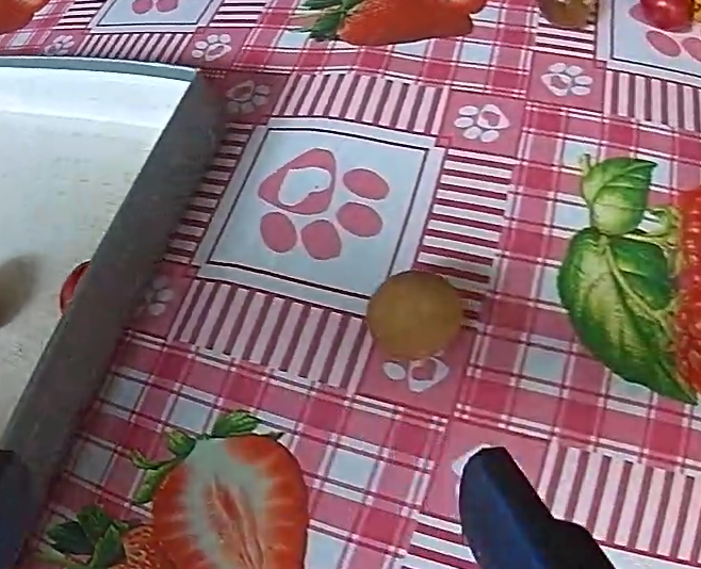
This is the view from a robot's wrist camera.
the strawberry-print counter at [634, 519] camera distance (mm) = 161
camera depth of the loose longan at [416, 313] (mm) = 180
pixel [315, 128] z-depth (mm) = 243
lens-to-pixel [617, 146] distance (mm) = 217
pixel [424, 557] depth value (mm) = 168
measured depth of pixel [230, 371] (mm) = 203
